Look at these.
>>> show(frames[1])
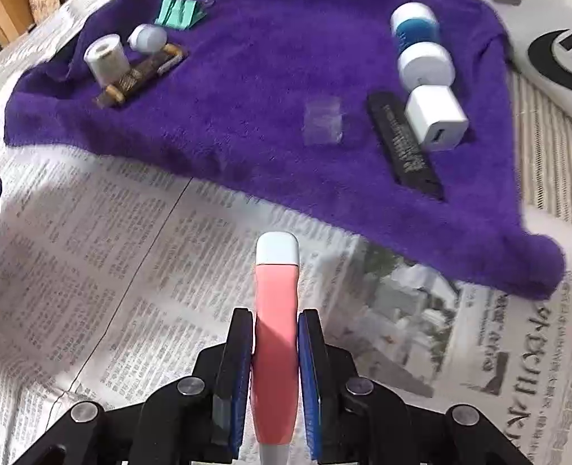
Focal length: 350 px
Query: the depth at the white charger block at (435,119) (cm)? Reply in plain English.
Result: The distance between the lens and the white charger block at (435,119) is 16.7 centimeters.
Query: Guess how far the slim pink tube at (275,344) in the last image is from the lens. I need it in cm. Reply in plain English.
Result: The z-distance from the camera to the slim pink tube at (275,344) in the last image is 11.4 centimeters.
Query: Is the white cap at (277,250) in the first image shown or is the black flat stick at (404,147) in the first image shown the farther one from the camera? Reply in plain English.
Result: Comparing the white cap at (277,250) in the first image shown with the black flat stick at (404,147) in the first image shown, the object at greater depth is the black flat stick.
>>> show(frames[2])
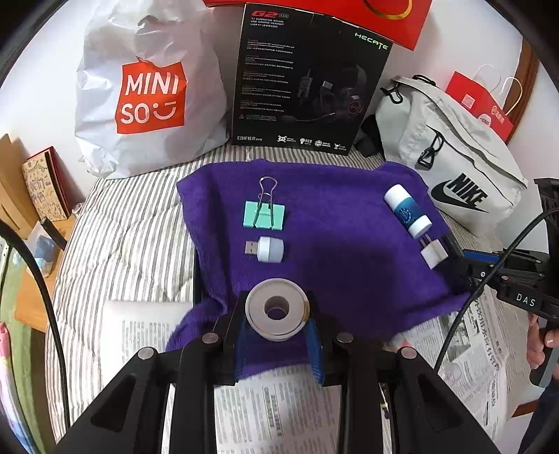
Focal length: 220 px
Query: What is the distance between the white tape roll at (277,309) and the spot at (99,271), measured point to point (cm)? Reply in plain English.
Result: Straight-line distance, the white tape roll at (277,309) to the spot at (99,271): 20.5 centimeters.
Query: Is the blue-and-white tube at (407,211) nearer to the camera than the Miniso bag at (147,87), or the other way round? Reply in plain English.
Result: Comparing how far the Miniso bag at (147,87) and the blue-and-white tube at (407,211) are from the camera, the nearer is the Miniso bag.
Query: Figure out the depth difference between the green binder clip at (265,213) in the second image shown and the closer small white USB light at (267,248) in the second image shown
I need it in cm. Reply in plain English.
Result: Subtracting the depth of the small white USB light at (267,248) in the second image shown from that of the green binder clip at (265,213) in the second image shown gives 3.1 centimeters.
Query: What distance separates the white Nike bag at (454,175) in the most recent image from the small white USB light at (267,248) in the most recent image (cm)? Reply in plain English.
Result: The white Nike bag at (454,175) in the most recent image and the small white USB light at (267,248) in the most recent image sit about 33.7 centimeters from each other.
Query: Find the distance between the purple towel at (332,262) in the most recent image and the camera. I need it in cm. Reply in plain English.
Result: Along the camera's viewing axis, the purple towel at (332,262) in the most recent image is 21.7 centimeters out.
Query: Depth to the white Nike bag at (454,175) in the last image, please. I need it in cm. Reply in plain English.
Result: The distance from the camera to the white Nike bag at (454,175) in the last image is 25.4 centimeters.
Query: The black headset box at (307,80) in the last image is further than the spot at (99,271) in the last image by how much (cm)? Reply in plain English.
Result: The distance from the camera to the black headset box at (307,80) in the last image minus the distance to the spot at (99,271) in the last image comes out to 6.0 centimeters.
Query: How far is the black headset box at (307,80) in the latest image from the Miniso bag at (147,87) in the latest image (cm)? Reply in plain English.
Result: A string stretched from the black headset box at (307,80) in the latest image to the Miniso bag at (147,87) in the latest image would measure 20.8 centimeters.
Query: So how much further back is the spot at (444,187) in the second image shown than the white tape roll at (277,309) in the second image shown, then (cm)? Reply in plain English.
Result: The depth gap between the white tape roll at (277,309) in the second image shown and the farther spot at (444,187) in the second image shown is 16.8 centimeters.
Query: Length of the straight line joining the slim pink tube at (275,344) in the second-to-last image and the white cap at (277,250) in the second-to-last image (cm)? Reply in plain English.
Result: The 3D distance between the slim pink tube at (275,344) in the second-to-last image and the white cap at (277,250) in the second-to-last image comes to 3.5 centimeters.
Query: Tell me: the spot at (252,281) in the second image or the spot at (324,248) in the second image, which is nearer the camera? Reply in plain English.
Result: Between the spot at (252,281) in the second image and the spot at (324,248) in the second image, the one more in the foreground is the spot at (252,281) in the second image.
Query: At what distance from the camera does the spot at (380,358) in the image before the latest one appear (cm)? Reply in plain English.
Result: As far as I can tell, the spot at (380,358) in the image before the latest one is 14.7 centimeters from the camera.
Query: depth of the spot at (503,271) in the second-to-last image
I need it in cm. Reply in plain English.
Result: The distance from the camera to the spot at (503,271) in the second-to-last image comes out to 13.8 centimeters.
